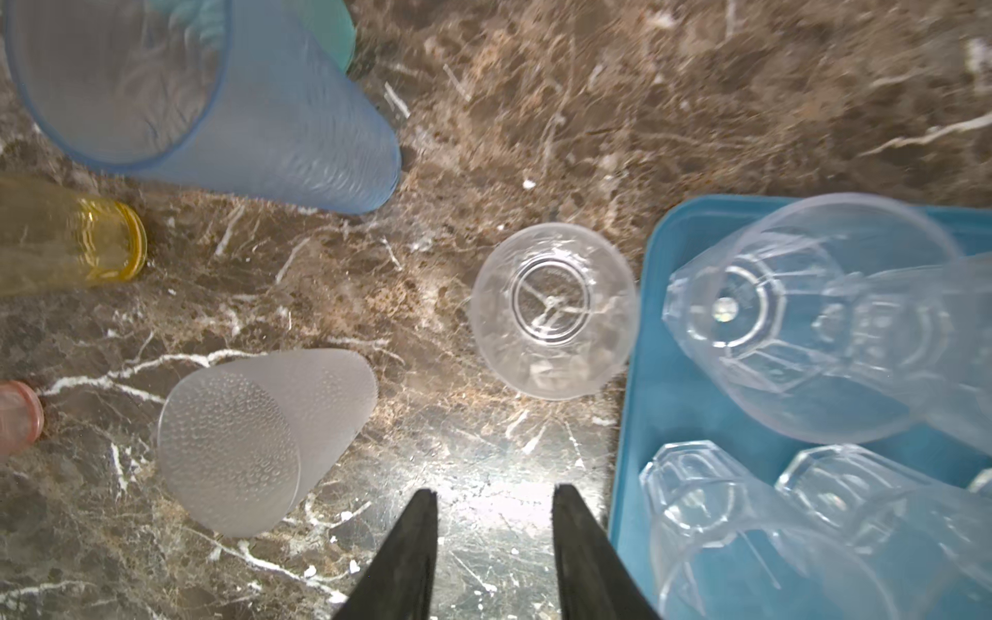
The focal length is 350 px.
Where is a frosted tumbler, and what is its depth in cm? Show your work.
Pixel: (260, 420)
Opposite edges: (209, 368), (319, 479)
Size in pixels = √((319 − 209)² + (479 − 368)²) = 156 px
Physical size ≈ 7.0 cm
Depth = focal length × physical size ÷ size in pixels = 350 × 7.0 ÷ 156 = 15.7 cm
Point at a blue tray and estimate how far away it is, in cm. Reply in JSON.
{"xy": [677, 407], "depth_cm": 22.1}
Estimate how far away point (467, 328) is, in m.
0.242
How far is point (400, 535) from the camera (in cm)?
7.5
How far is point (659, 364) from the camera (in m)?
0.220
